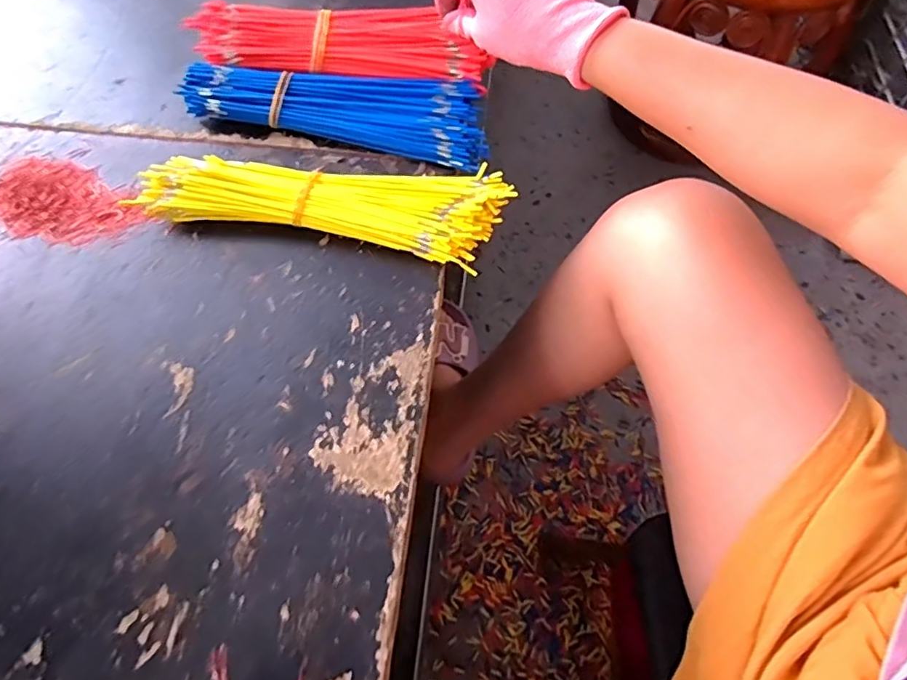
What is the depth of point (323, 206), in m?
0.41
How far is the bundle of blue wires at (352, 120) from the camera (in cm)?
46.7
